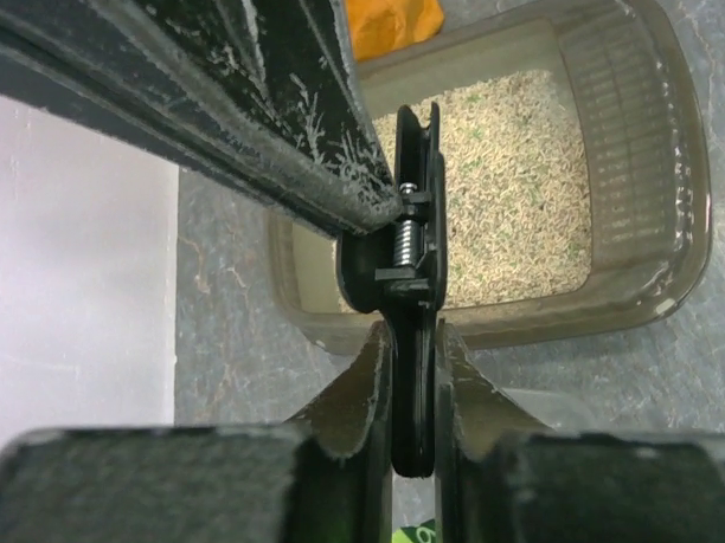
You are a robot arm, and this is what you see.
Query: Work out how far the spot at [697, 161] is from the camera's viewpoint.
Result: Around 11.9 inches
Query: If I'm looking through this camera, how far away is the spot at [589, 366]?
Result: Around 15.3 inches
Query: Are the camera and the spot at [53, 107] separated by more than 1 inch? True or false?
Result: True
Query: If I drew a straight line from the spot at [239, 215] to the spot at [589, 366], how long would it be?
Result: Around 17.5 inches
